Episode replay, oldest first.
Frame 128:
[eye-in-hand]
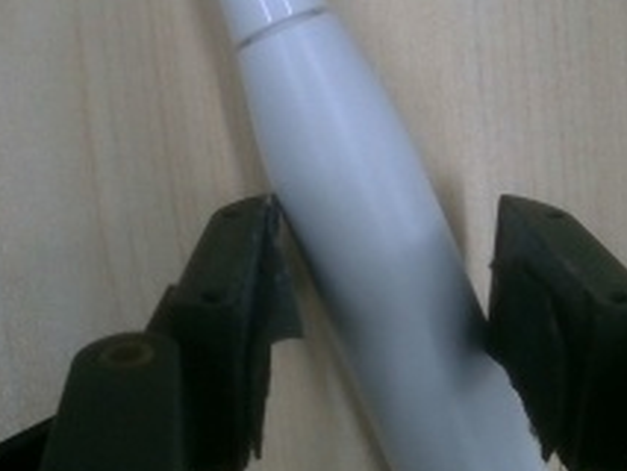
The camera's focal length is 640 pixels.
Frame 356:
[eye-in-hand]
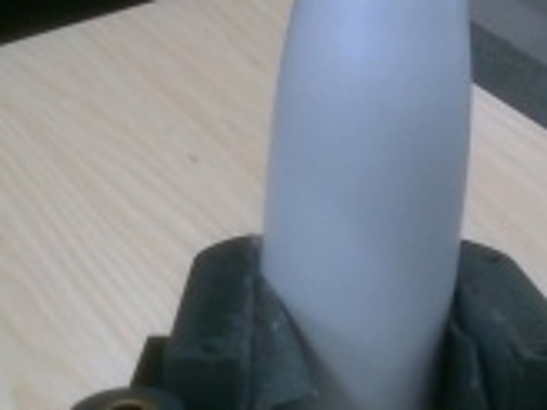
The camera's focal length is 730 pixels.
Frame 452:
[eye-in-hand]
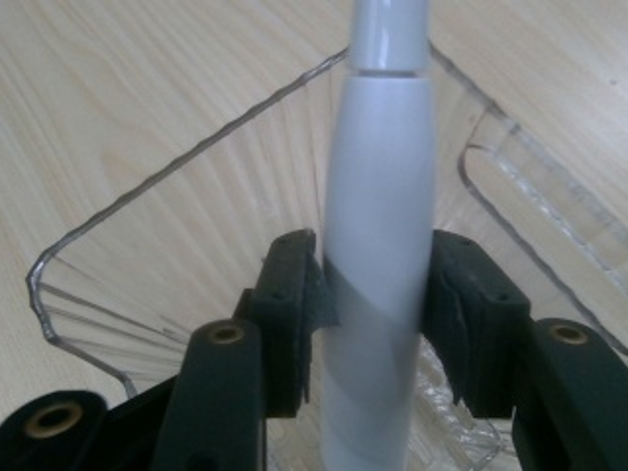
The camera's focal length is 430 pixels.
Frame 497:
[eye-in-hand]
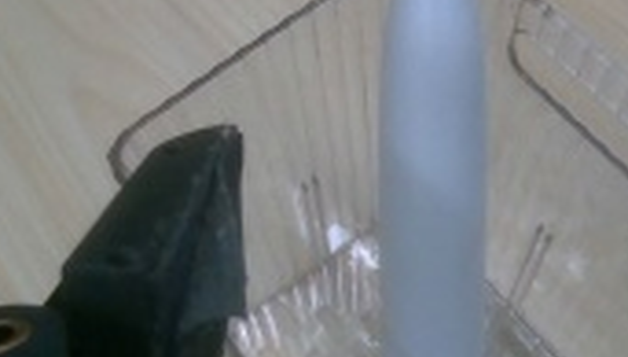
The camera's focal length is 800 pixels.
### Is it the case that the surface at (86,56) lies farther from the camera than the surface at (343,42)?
Yes.

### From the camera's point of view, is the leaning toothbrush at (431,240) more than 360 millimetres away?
No.

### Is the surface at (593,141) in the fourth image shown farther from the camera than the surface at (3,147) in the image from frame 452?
No.

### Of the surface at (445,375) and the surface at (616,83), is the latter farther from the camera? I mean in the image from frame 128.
Yes.

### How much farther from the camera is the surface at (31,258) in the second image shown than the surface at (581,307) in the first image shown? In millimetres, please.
313 millimetres.

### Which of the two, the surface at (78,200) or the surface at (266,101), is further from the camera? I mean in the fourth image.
The surface at (78,200).

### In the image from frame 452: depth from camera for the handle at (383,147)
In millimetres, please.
78 millimetres.

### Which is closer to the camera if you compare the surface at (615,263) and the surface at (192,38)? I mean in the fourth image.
The surface at (615,263).

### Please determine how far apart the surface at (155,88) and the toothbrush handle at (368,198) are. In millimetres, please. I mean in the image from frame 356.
440 millimetres.

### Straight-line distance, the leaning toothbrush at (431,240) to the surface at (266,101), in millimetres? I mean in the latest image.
50 millimetres.

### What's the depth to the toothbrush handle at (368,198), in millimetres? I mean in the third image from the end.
83 millimetres.

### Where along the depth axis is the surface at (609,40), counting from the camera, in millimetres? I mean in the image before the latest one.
241 millimetres.

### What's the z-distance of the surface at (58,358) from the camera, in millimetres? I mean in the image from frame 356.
337 millimetres.

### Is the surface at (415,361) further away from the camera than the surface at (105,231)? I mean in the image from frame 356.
No.

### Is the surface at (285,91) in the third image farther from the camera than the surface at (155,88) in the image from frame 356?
No.

